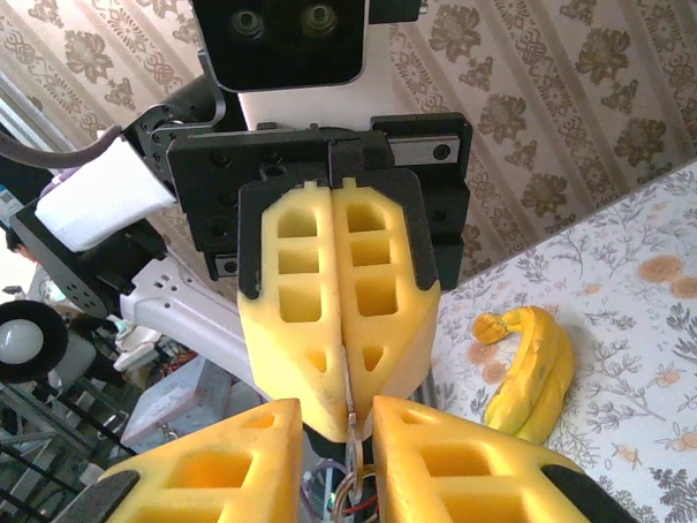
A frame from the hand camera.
- How far is the key @ (349, 386) from the end effector fingertips?
- About 9 mm from the key @ (349, 386).
